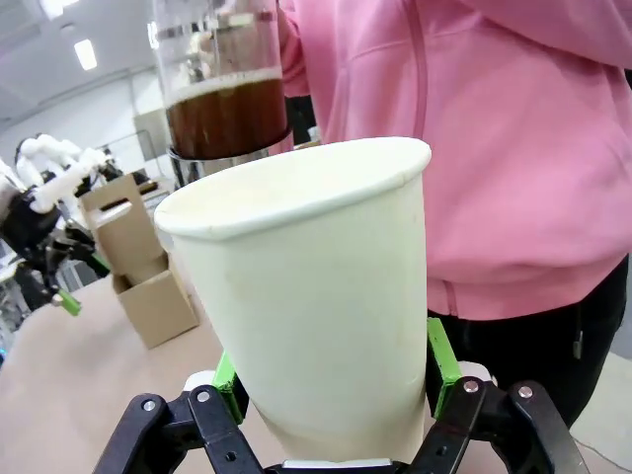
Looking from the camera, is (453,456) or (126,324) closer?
(453,456)

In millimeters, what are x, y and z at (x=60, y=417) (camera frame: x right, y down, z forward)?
(-321, 217, 331)

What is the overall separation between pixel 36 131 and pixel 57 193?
6280 mm

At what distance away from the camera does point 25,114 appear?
4.273m

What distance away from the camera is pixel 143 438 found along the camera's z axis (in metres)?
0.078

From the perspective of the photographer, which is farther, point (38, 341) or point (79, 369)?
point (38, 341)

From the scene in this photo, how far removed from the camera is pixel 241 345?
0.086 metres

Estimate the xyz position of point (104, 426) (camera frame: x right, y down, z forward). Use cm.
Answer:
(-23.5, 20.2, 31.3)

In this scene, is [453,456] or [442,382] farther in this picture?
[442,382]

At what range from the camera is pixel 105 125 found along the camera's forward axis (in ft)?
16.576

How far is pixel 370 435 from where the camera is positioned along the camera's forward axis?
10.0cm

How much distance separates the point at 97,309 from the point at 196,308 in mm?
259

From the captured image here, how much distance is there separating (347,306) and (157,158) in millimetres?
6329

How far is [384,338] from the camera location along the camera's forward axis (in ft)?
0.277

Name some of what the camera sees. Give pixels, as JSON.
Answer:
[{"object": "press jug", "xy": [225, 108]}]

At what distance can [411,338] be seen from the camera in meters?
0.092

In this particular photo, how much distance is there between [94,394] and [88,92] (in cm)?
625.8

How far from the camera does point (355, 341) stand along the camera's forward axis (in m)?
0.081
